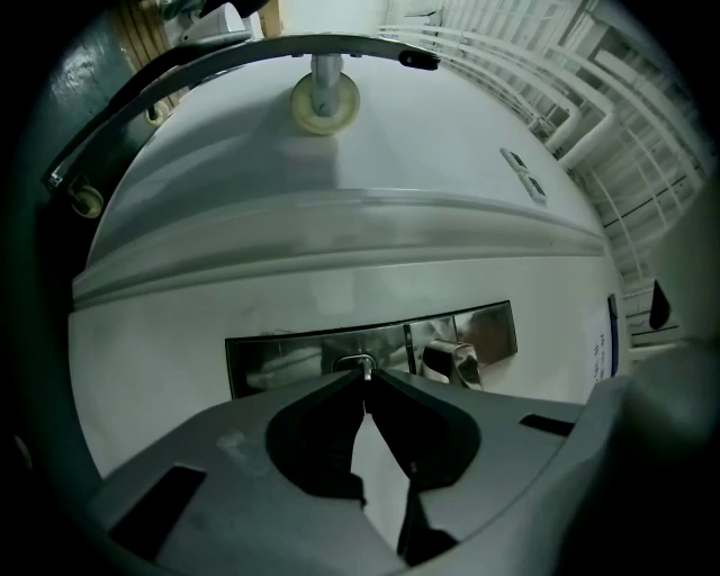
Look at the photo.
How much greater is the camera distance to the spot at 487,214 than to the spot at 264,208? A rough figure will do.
approx. 4 cm
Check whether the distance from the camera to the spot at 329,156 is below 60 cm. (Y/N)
Y
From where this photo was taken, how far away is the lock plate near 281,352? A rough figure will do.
approx. 14 cm
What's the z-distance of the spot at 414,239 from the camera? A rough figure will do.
approx. 19 cm
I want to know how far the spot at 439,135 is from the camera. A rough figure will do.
approx. 31 cm
